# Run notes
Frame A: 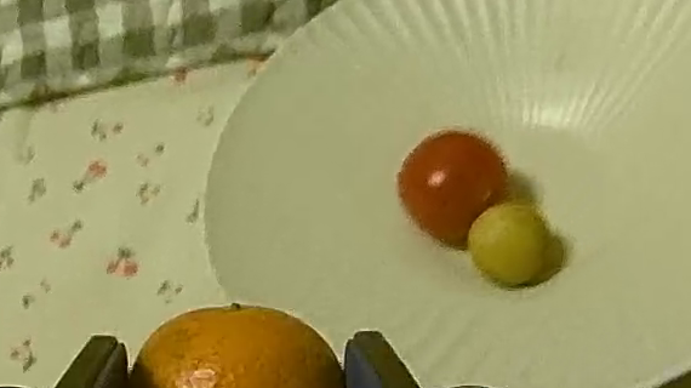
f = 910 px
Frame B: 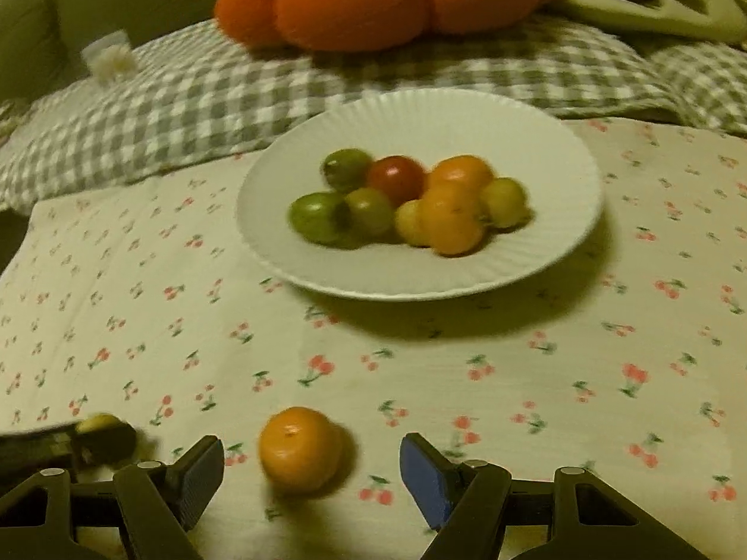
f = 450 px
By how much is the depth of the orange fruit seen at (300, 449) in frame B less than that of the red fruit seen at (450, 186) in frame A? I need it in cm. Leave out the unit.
11.8
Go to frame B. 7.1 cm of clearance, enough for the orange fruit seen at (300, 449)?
Yes.
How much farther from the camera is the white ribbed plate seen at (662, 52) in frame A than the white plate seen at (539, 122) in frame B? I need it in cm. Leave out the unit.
6.3
